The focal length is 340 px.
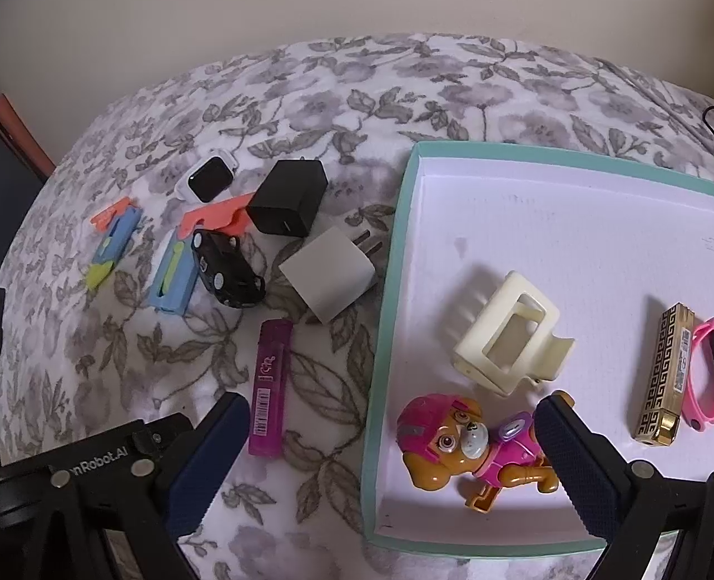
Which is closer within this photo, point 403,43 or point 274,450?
point 274,450

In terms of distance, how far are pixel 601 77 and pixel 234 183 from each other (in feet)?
1.346

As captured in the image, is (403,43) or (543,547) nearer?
(543,547)

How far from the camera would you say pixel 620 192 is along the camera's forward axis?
188 millimetres

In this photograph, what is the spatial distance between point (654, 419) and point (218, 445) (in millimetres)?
190

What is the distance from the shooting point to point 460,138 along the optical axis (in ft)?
0.800

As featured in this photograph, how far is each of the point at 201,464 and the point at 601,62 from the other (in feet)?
1.678

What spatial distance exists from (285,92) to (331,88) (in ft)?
0.197

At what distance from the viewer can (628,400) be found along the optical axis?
13.5cm

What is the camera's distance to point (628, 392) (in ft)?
0.448

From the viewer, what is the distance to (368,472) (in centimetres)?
13.8

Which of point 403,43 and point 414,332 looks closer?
point 414,332

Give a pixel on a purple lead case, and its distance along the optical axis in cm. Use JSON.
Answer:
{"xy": [270, 378], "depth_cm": 18.2}

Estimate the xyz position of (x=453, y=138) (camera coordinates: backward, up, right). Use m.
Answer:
(-0.246, 0.121, 0.075)

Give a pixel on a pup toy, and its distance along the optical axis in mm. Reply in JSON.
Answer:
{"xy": [466, 451], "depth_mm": 122}

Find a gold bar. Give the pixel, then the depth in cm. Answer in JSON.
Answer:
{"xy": [664, 376], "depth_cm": 12.0}

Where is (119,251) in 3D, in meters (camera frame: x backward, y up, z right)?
(-0.279, 0.039, -0.236)

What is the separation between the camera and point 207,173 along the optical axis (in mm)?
262

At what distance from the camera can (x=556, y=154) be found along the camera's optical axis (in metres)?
0.187

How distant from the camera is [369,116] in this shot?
11.03 inches
